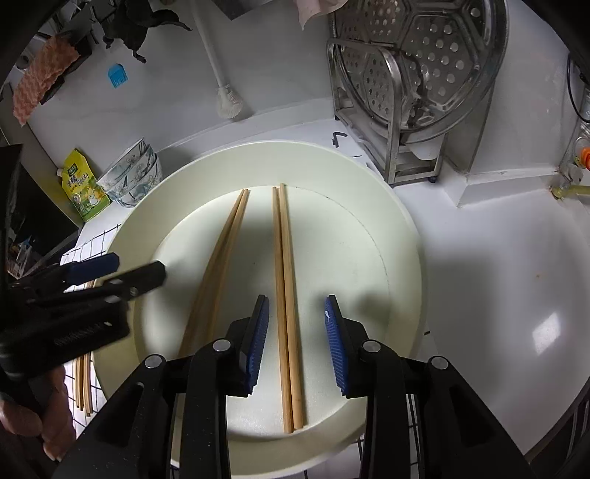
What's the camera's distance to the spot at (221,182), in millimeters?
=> About 249 mm.
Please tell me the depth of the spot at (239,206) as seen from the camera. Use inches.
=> 9.6 in from the camera.
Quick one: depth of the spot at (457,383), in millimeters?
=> Its depth is about 52 mm.
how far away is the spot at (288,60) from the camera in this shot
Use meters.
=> Somewhere near 0.279 m.
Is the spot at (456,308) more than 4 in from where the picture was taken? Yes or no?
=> Yes
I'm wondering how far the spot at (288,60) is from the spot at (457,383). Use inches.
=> approx 17.1 in
